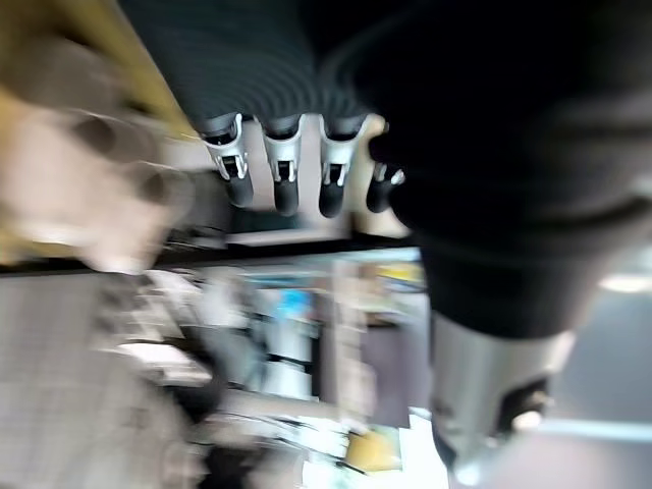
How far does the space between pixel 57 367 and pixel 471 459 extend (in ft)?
2.840

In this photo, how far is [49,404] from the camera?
2.137ft

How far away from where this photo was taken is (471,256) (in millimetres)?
66

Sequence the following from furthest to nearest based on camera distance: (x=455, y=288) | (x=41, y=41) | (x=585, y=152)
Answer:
(x=41, y=41)
(x=455, y=288)
(x=585, y=152)

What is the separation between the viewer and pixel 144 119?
1.255 ft

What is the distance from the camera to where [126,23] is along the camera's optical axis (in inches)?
14.28

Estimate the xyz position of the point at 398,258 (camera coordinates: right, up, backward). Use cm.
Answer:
(8.9, 0.7, -42.2)

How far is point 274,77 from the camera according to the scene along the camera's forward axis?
0.063 metres

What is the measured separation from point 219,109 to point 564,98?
0.067m

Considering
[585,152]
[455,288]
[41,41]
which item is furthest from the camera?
[41,41]

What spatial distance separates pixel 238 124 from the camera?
0.105 meters

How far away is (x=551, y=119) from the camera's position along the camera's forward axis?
0.050 m

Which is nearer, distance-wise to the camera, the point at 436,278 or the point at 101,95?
the point at 436,278

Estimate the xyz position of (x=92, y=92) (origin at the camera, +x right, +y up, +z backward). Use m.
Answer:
(-0.265, 0.190, -0.349)

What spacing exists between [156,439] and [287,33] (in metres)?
1.089

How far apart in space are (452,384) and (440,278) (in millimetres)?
32

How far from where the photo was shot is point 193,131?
1.316 feet

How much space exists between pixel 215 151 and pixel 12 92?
12.10 inches

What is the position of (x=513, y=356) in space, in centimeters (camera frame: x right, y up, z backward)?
(4.3, -2.2, -7.5)

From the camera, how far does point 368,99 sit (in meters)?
0.062

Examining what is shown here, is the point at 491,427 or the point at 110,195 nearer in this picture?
the point at 491,427

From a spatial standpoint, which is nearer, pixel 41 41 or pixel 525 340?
pixel 525 340

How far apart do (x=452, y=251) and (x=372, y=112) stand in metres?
0.033
